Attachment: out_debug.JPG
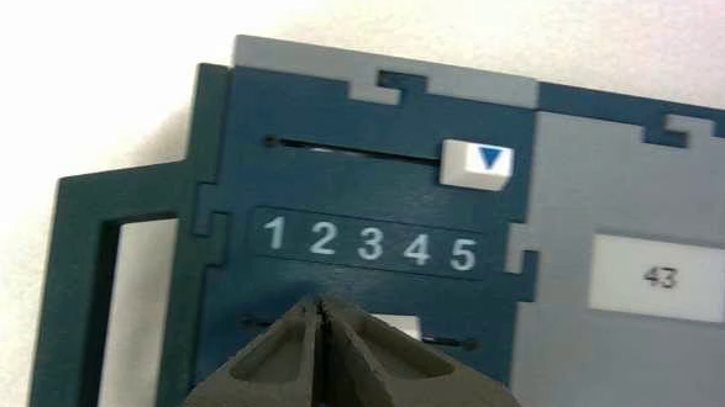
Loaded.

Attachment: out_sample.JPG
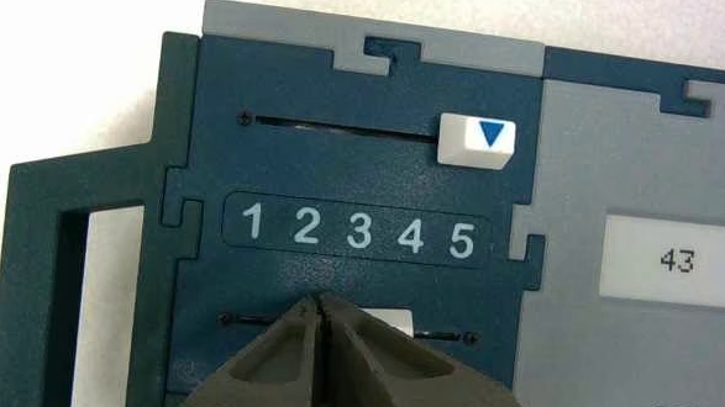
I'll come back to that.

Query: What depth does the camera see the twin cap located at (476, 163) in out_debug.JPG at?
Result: Around 6 in.
